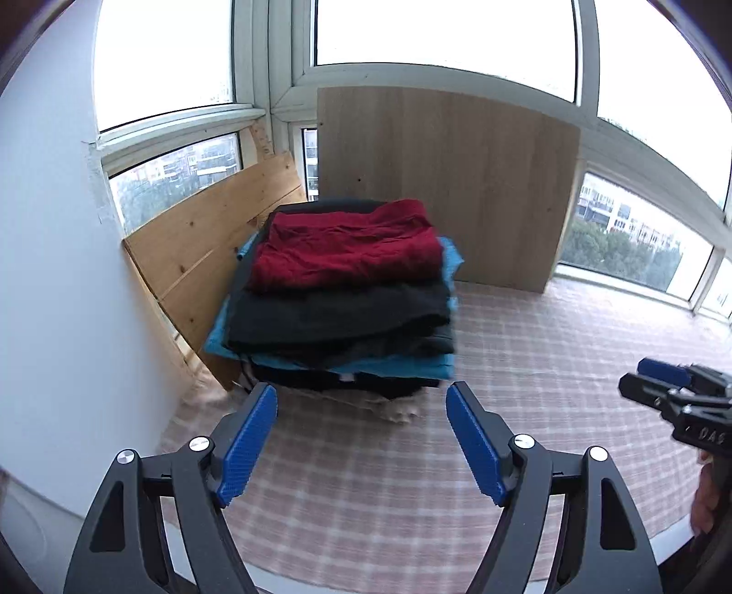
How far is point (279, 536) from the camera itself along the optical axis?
0.251 metres

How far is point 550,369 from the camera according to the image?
0.440m

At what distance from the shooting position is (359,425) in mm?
372

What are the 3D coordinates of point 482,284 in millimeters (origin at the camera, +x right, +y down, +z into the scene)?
(282, -57, 624)

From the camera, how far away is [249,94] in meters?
0.441

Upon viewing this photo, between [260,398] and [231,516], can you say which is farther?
[231,516]

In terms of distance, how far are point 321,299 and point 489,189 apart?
435 mm

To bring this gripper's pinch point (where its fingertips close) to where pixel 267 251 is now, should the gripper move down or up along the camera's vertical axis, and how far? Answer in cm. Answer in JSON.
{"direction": "up", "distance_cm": 10.1}

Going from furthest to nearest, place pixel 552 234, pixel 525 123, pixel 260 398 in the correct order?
pixel 552 234 > pixel 525 123 > pixel 260 398

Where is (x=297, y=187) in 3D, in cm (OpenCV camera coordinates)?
(-15.3, -28.4, 60.4)

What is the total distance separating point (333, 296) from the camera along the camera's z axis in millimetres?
275

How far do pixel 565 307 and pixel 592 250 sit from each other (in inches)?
9.95

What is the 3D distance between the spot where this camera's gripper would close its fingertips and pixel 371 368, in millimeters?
147

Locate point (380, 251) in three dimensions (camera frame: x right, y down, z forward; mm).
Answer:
(18, -58, 282)

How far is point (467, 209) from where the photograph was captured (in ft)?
1.734

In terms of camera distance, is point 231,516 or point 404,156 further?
point 404,156

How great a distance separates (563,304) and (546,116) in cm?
44.6

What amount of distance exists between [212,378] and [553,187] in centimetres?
75.4

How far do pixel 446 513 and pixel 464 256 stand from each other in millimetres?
502

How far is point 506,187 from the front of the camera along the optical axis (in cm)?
48.1

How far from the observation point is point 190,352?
0.405m

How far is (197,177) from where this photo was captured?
0.400 meters

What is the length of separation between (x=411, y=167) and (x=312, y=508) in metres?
0.594

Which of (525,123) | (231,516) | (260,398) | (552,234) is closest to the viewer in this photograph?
(260,398)

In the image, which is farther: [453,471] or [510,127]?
[510,127]

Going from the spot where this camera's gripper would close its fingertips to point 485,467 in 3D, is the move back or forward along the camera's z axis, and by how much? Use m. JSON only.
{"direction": "back", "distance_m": 0.062}

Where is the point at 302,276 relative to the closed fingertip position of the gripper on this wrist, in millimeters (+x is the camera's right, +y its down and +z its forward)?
(-61, -67, 149)
